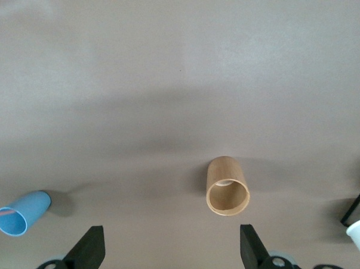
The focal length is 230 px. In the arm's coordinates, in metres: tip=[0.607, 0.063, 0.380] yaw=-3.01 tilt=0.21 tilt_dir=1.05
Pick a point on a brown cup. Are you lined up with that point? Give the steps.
Brown cup: at (227, 186)
Spot straight below the gripper: (203, 123)
Offset right in the picture: about 0.058 m
Offset up in the picture: about -0.145 m
Picture right, in the arm's axes = (cos(yaw), sin(yaw)) = (cos(-3.01), sin(-3.01)) = (-0.991, -0.131)
Picture up, in the arm's axes = (-sin(yaw), cos(yaw)) = (0.131, -0.991)
Move = offset right * picture right + offset up * picture up = 0.058 * (-0.991, -0.131) + (-0.145) * (0.131, -0.991) = (-0.076, 0.136) m
Goal = tip + move = (0.607, 0.063) + (-0.076, 0.136) = (0.531, 0.199) m
Distance to move = sqrt((-0.076)^2 + 0.136^2) = 0.156 m
Lined up (within 0.02 m)? 0.156 >= 0.02, so no
